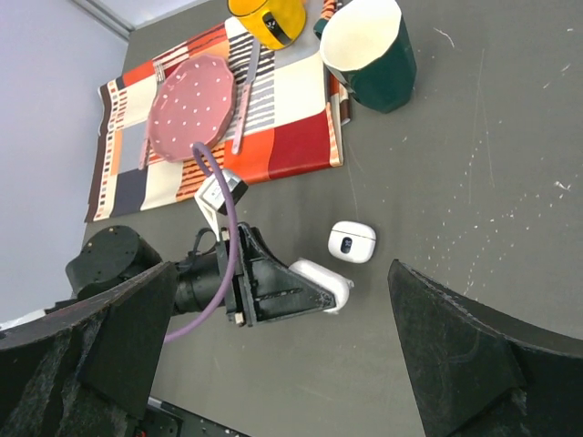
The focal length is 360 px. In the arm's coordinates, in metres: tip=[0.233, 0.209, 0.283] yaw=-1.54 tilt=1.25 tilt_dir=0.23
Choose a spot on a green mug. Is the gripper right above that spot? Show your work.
Green mug: pixel (365, 45)
Spot straight below the gripper: (419, 310)
Gap right in the picture ≈ -0.008 m
Gap up in the picture ≈ 0.277 m
Picture right, in the arm's axes = (cos(yaw), sin(yaw)) = (cos(-1.54), sin(-1.54)) = (0.031, -1.000)
Picture up, in the arm's axes = (-sin(yaw), cos(yaw)) = (1.000, 0.031)
Move = gap right × picture right + gap up × picture up = -0.008 × (0.031, -1.000) + 0.277 × (1.000, 0.031) = (0.277, 0.017) m
New position = tip + move = (0.233, 0.209) + (0.277, 0.017) = (0.510, 0.226) m
Length of the move = √(0.277² + 0.017²) = 0.278 m
Lined up (within 0.02 m)? 0.278 ≥ 0.02, so no
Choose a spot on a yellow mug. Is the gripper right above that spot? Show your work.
Yellow mug: pixel (276, 22)
Spot straight below the gripper: (419, 310)
Gap right in the picture ≈ -0.122 m
Gap up in the picture ≈ 0.366 m
Picture right, in the arm's axes = (cos(yaw), sin(yaw)) = (cos(-1.54), sin(-1.54)) = (0.031, -1.000)
Picture up, in the arm's axes = (-sin(yaw), cos(yaw)) = (1.000, 0.031)
Move = gap right × picture right + gap up × picture up = -0.122 × (0.031, -1.000) + 0.366 × (1.000, 0.031) = (0.362, 0.133) m
New position = tip + move = (0.233, 0.209) + (0.362, 0.133) = (0.595, 0.342) m
Length of the move = √(0.362² + 0.133²) = 0.386 m
Lined up (within 0.02 m)? 0.386 ≥ 0.02, so no
